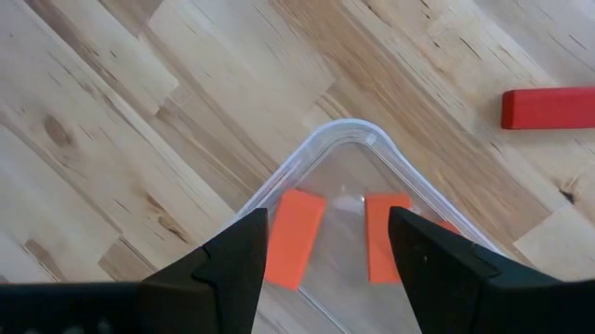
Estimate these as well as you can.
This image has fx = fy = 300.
1. After rotating the frame by 180°, which direction from the red block near (548, 108), left or right, would you look to find the orange block near (300, 209)?
right
2. Would cropping away the left half of this picture keep the red block near (548, 108) in view?
yes
